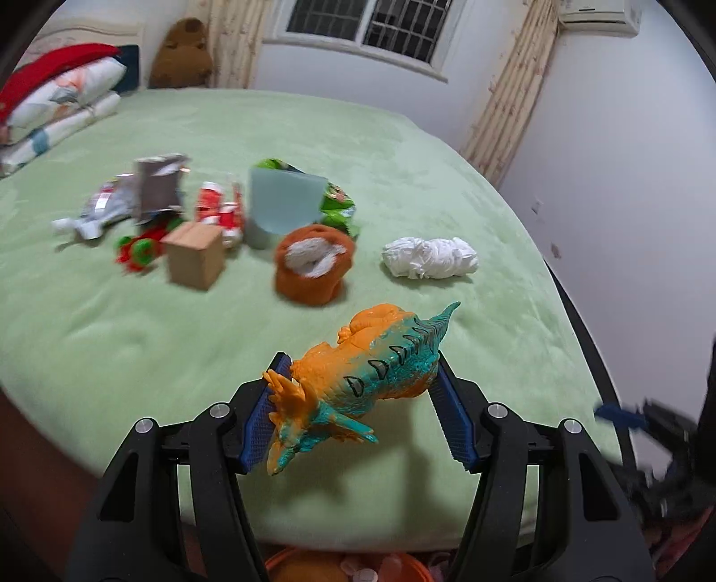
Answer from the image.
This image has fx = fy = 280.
How far would I have to move to get from the pale blue cup at (282,206) to the green snack bag at (338,206) in a straight line?

4.5 centimeters.

In three-dimensional space, how far apart are the red wrapper at (219,208) and the surface at (301,86)?

227.8 centimeters.

please estimate depth for the cardboard box at (195,255)

15.4 centimeters.

Which has the larger depth value, the silver wrapper at (157,188) or the surface at (368,68)?

The surface at (368,68).

Of the pale blue cup at (282,206) and the white crumpled tissue at (430,258), which lies nearer to the camera?

The pale blue cup.

What is the distance between the camera and the surface at (274,286)?

18.8 centimeters.

I'd like the distance from the camera to the red wrapper at (219,208).

19.8 centimeters.

How far is the green bed at (134,349) from me, looking through this camera?

12.2 centimeters.

